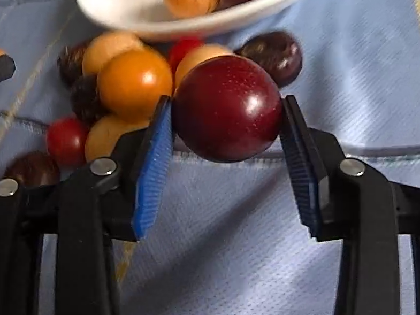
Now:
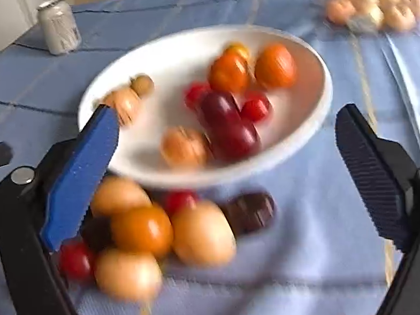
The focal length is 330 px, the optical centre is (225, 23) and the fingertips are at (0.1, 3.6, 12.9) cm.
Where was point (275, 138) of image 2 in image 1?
out of view
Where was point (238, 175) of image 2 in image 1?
[253, 16]
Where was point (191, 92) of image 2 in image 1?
out of view
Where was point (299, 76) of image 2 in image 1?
out of view
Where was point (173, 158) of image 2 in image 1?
[176, 3]
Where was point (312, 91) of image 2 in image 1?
out of view
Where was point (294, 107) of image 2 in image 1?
out of view
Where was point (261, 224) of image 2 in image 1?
[284, 72]
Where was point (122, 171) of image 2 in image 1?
[119, 27]
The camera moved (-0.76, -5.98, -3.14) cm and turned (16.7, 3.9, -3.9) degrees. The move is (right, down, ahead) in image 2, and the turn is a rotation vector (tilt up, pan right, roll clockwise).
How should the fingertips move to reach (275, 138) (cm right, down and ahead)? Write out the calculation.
In image 1: out of view, so can't triangulate
Depth by eye ~ 28.1 cm
Right of the camera ~ 4.5 cm
Down from the camera ~ 10.3 cm
Offset = (right, down, depth) - fingertips = (4.5, 10.3, 28.1) - (0.1, 3.6, 12.9) = (4.4, 6.7, 15.2) cm
If I closed now, would that point be between the fingertips? no
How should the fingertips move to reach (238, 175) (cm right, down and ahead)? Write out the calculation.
In image 1: (253, 16)
Lens distortion: too large to triangulate
Depth by eye ~ 21.6 cm
Right of the camera ~ 0.9 cm
Down from the camera ~ 10.8 cm
Offset = (right, down, depth) - fingertips = (0.9, 10.8, 21.6) - (0.1, 3.6, 12.9) = (0.8, 7.2, 8.7) cm
If I closed now, would that point be between the fingertips? no
